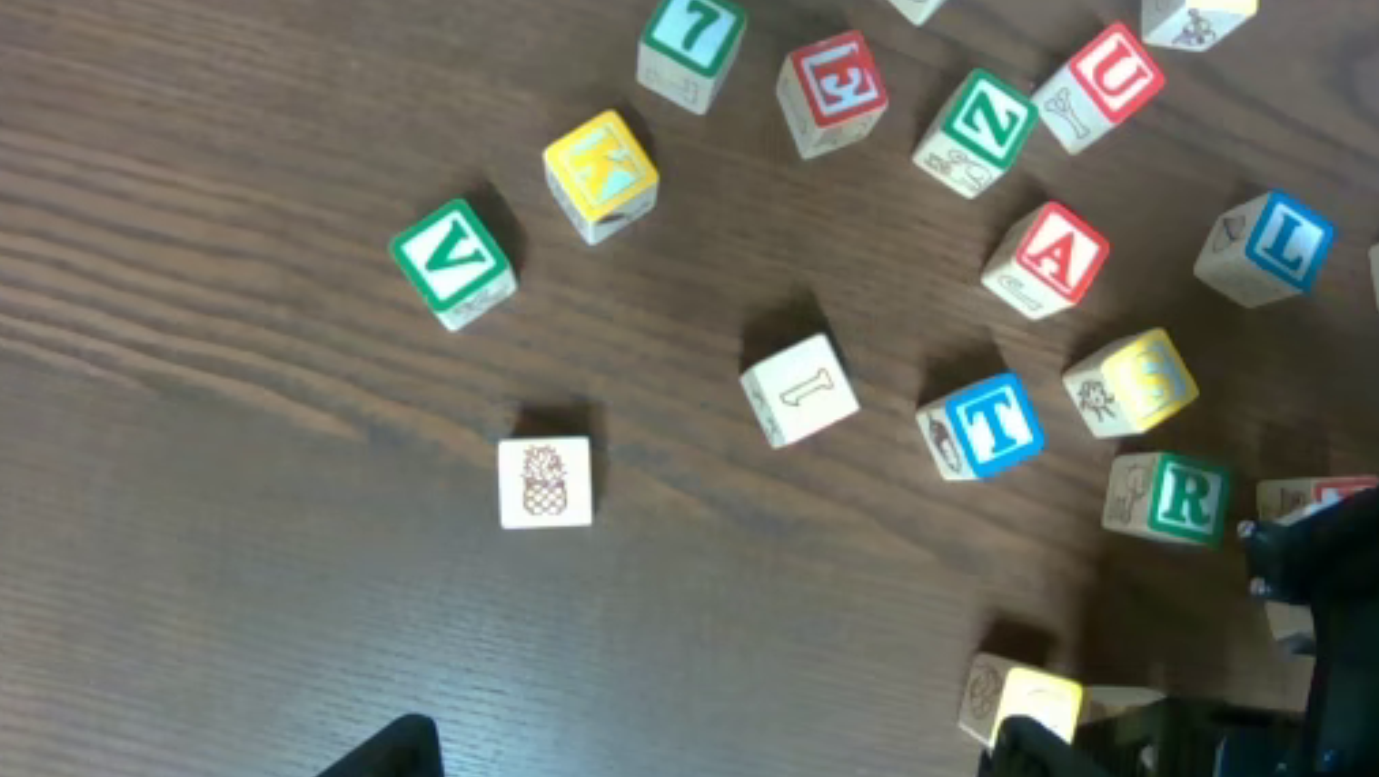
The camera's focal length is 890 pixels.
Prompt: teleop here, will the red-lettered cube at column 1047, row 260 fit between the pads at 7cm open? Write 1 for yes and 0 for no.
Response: 1

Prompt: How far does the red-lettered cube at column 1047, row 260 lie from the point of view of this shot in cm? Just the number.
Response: 32.4

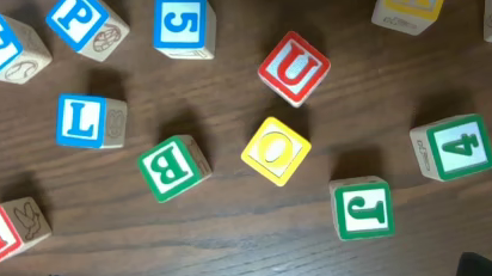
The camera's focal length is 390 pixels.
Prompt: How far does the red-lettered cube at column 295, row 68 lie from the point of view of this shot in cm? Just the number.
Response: 21.5

